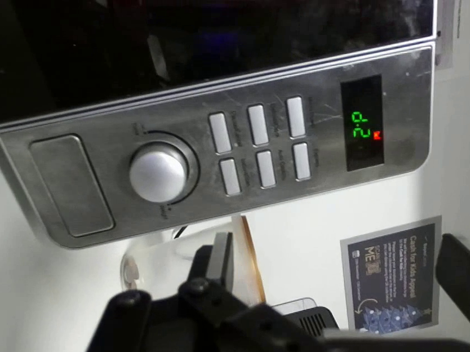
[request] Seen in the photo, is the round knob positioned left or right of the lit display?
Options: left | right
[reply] left
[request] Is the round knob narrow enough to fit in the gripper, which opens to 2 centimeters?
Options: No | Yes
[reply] No
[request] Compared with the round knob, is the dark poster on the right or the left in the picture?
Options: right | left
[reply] right
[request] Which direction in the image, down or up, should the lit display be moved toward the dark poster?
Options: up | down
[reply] down
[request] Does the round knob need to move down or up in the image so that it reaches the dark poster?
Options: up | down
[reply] down
